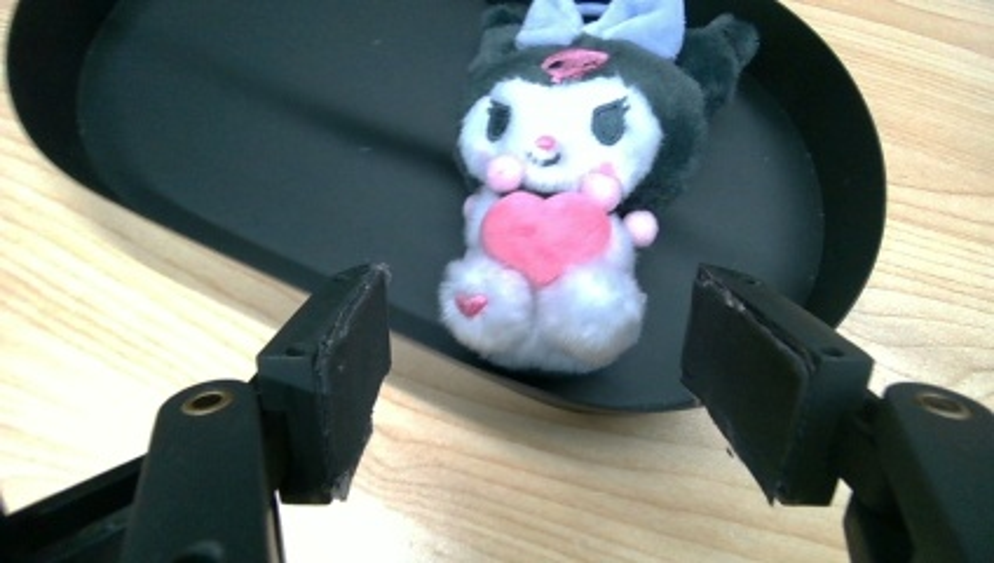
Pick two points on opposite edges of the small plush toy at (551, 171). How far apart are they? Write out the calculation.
Real span ~ 6.4 cm
Edges: (458, 143), (665, 205)
Span in the image = sqrt((665 - 458)**2 + (205 - 143)**2) = 216 px
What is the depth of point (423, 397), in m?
0.17
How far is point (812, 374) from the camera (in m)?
0.07
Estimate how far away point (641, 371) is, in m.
0.16
